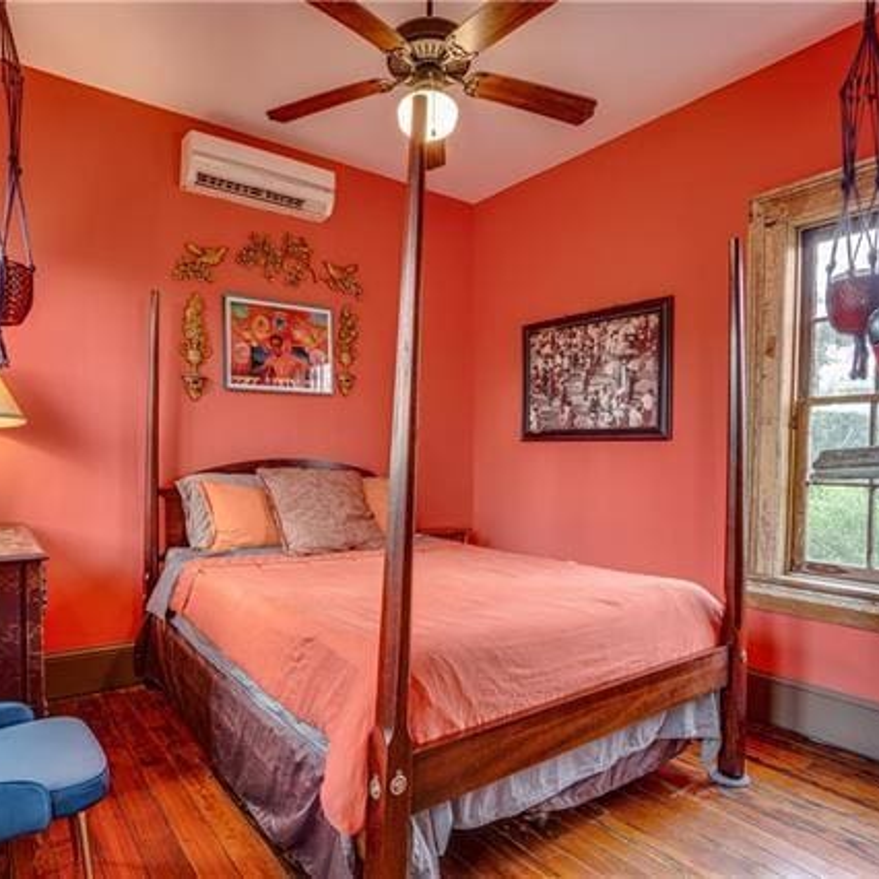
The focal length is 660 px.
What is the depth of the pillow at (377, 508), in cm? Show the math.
Edge pixels: (378, 476), (383, 533)
Real span ≈ 30.6 cm
Apparent span = sqrt((383 - 378)^2 + (533 - 476)^2) = 57 px
Depth = focal length * real span / apparent span = 660 * 30.6 / 57 = 354.3 cm
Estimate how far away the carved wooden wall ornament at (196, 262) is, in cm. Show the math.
Edge pixels: (174, 262), (224, 262)
Real span ≈ 26.1 cm
Apparent span = 224 - 174 = 50 px
Depth = focal length * real span / apparent span = 660 * 26.1 / 50 = 344.5 cm
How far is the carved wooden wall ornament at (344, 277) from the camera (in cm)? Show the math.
Edge pixels: (320, 280), (361, 280)
Real span ≈ 24.4 cm
Apparent span = 361 - 320 = 41 px
Depth = focal length * real span / apparent span = 660 * 24.4 / 41 = 392.8 cm
